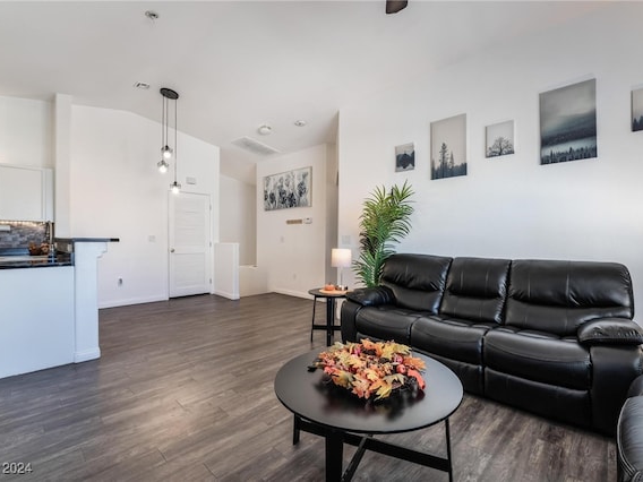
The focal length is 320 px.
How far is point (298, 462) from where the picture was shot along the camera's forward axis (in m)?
1.71

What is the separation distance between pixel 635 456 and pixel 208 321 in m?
4.33

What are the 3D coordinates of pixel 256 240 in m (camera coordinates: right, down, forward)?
(-1.63, -0.01, 8.21)

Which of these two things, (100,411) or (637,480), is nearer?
(637,480)

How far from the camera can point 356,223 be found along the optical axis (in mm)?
4449

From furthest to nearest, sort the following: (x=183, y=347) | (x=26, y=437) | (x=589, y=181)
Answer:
1. (x=183, y=347)
2. (x=589, y=181)
3. (x=26, y=437)

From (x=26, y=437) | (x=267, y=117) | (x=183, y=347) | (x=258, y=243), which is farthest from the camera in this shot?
(x=258, y=243)

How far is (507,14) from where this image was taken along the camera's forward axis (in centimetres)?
280

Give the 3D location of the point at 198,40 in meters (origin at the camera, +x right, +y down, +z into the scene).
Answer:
(-1.28, -2.11, 3.44)

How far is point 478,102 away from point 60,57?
4675 mm

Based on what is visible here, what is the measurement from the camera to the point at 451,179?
3570 millimetres

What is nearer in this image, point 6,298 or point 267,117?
point 6,298

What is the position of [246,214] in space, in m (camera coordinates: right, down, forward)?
(-2.01, -0.71, 8.75)

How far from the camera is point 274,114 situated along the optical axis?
503cm

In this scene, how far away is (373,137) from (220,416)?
141 inches

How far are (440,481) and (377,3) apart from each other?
11.3ft

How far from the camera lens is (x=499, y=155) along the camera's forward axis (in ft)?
10.5

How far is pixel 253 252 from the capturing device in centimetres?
886

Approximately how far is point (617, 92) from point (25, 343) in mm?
5407

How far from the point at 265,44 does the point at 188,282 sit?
452 centimetres

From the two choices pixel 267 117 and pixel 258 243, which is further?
pixel 258 243

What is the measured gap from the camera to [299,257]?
6.40 meters

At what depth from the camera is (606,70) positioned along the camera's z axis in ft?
8.57
